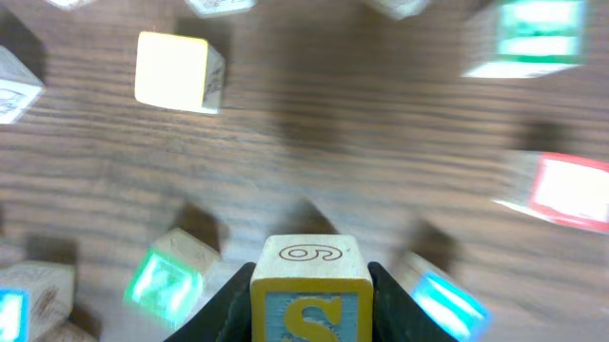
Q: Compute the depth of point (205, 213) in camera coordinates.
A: 0.174 m
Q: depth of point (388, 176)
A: 0.172 m
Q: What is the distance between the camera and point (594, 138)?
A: 0.170 m
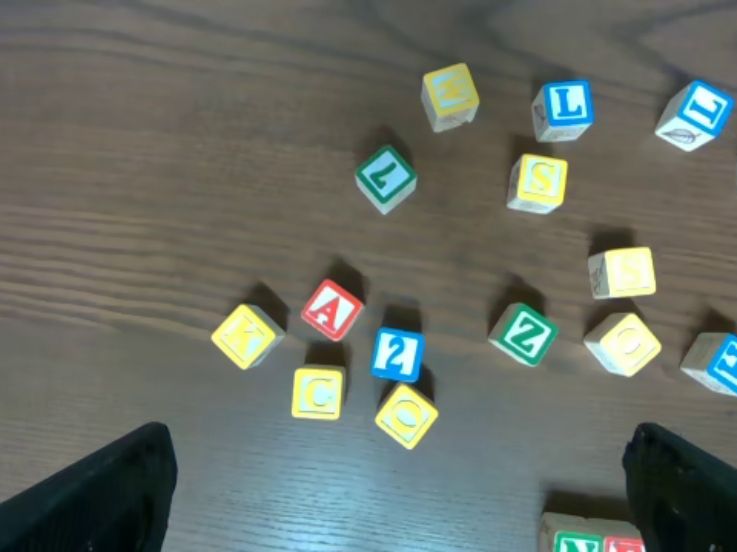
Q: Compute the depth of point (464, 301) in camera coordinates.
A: 0.342 m
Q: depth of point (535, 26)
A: 0.357 m
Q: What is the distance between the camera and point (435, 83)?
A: 0.325 m
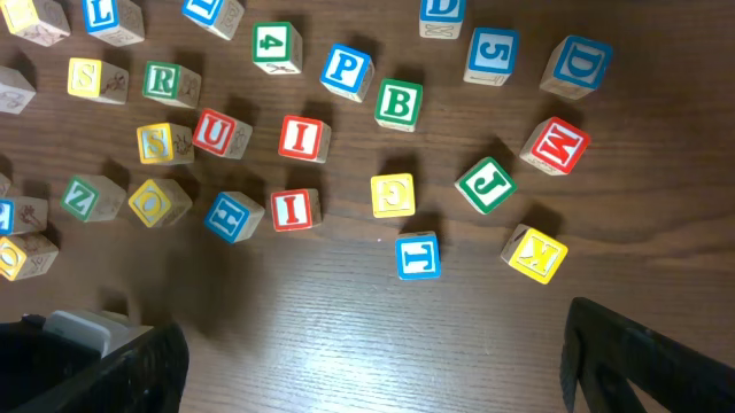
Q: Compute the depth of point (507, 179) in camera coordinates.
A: 0.256 m
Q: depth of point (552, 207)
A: 0.281 m
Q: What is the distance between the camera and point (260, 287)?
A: 0.321 m
